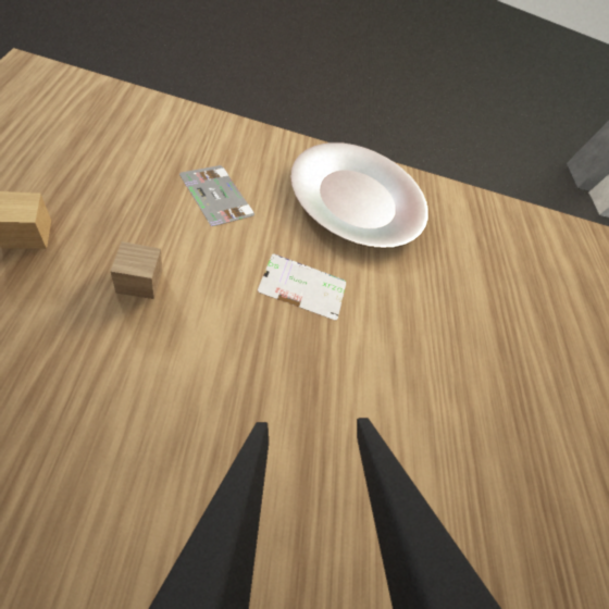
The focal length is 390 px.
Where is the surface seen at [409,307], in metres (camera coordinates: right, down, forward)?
(0.116, 0.003, 0.432)

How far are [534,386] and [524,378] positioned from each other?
0.49 inches

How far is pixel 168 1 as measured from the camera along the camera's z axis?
2181 mm

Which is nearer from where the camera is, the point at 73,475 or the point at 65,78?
the point at 73,475

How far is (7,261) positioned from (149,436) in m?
0.20

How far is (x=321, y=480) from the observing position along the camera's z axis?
1.021ft

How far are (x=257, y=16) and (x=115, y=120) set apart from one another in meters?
2.43

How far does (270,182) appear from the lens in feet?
1.58

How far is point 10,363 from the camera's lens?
297 mm

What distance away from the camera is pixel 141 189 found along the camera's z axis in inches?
16.59

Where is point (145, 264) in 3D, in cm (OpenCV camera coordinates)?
(-13.7, -3.4, 33.5)

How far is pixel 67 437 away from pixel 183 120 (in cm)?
39.8

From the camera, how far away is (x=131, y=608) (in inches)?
9.53

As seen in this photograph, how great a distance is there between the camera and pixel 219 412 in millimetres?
318

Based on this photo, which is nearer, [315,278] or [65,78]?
[315,278]

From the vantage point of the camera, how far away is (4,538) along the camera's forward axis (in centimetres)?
24.4

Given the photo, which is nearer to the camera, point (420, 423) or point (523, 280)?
point (420, 423)
